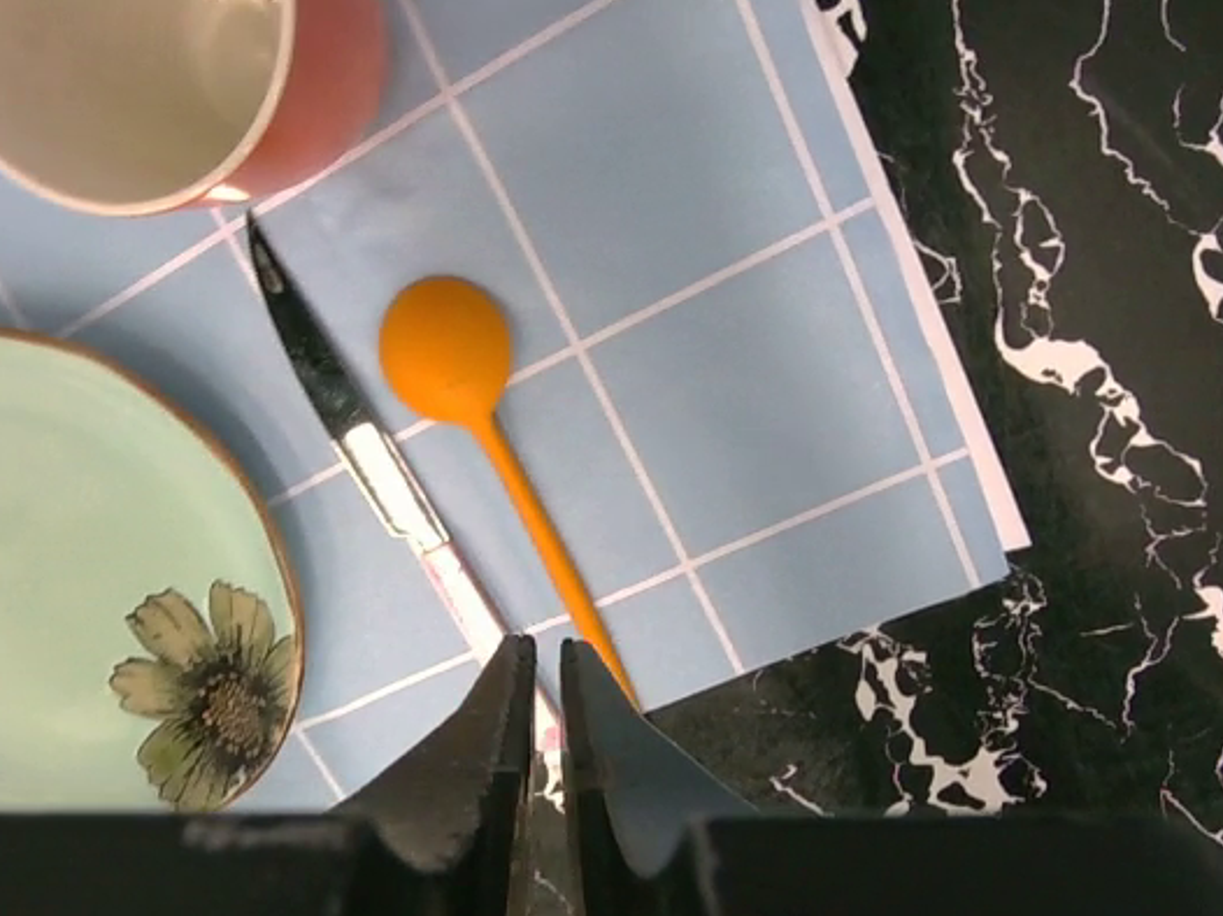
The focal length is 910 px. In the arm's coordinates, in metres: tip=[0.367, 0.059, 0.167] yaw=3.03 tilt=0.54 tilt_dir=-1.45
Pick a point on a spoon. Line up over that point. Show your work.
Spoon: pixel (445, 333)
Going straight down, the gripper lands at: (618, 440)
Offset right in the picture ≈ -0.053 m
Offset up in the picture ≈ 0.035 m
Picture right, in the arm's axes = (cos(yaw), sin(yaw)) = (cos(3.03), sin(3.03)) = (-0.994, 0.111)
Picture up, in the arm's axes = (-sin(yaw), cos(yaw)) = (-0.111, -0.994)
Move = offset right * picture right + offset up * picture up = -0.053 * (-0.994, 0.111) + 0.035 * (-0.111, -0.994) = (0.049, -0.041) m
New position = tip + move = (0.367, 0.059) + (0.049, -0.041) = (0.416, 0.018) m
Distance to move = sqrt(0.049^2 + (-0.041)^2) = 0.064 m
Already lined up (within 0.02 m)? 0.064 >= 0.02, so no
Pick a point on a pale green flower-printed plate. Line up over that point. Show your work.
Pale green flower-printed plate: pixel (47, 580)
Going straight down, the gripper lands at: (618, 440)
Offset right in the picture ≈ -0.208 m
Offset up in the picture ≈ -0.055 m
Picture right, in the arm's axes = (cos(yaw), sin(yaw)) = (cos(3.03), sin(3.03)) = (-0.994, 0.111)
Picture up, in the arm's axes = (-sin(yaw), cos(yaw)) = (-0.111, -0.994)
Move = offset right * picture right + offset up * picture up = -0.208 * (-0.994, 0.111) + (-0.055) * (-0.111, -0.994) = (0.213, 0.032) m
New position = tip + move = (0.367, 0.059) + (0.213, 0.032) = (0.580, 0.091) m
Distance to move = sqrt(0.213^2 + 0.032^2) = 0.215 m
Already lined up (within 0.02 m)? 0.215 >= 0.02, so no
